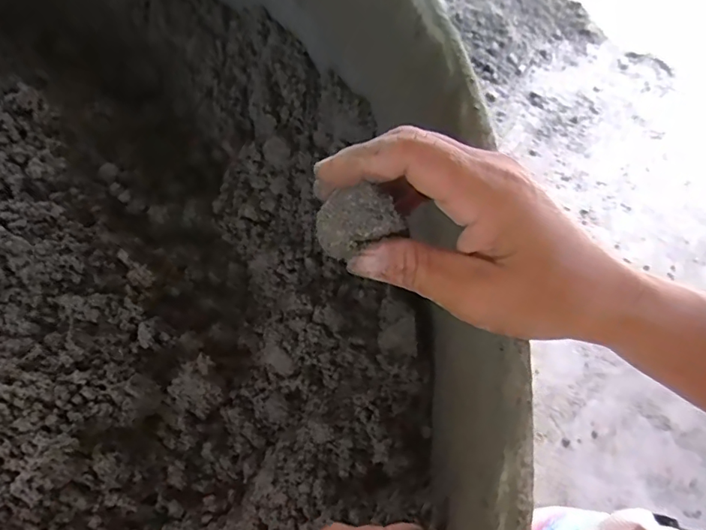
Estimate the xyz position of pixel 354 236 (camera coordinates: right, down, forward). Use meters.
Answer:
(0.001, -0.012, 0.213)

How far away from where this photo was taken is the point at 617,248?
154.1 cm

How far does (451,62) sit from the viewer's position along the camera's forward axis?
0.318 metres

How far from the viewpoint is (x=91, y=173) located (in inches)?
19.93

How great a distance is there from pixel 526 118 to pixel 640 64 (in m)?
0.609

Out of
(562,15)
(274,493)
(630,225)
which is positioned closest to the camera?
(274,493)

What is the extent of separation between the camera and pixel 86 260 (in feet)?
1.477

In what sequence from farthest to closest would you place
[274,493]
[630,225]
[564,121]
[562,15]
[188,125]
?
[562,15] → [564,121] → [630,225] → [188,125] → [274,493]

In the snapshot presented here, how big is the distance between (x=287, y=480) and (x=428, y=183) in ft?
0.888

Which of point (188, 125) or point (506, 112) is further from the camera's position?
point (506, 112)

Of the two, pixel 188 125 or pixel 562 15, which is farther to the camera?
pixel 562 15

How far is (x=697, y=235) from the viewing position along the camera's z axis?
5.161ft

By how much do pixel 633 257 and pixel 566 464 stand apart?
0.671 meters

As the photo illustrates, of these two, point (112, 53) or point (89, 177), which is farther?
point (112, 53)

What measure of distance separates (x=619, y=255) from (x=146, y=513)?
1.502 m

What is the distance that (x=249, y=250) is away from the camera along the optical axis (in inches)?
20.99

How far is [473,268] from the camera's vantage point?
0.640 ft

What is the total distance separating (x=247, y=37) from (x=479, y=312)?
579 mm

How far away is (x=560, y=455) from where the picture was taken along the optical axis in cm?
121.4

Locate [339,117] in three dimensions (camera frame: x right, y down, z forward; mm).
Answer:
(-14, -155, 536)

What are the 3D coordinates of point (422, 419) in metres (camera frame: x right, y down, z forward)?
(0.053, 0.118, 0.389)

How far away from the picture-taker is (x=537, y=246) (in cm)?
18.7

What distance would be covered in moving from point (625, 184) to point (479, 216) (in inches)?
68.40
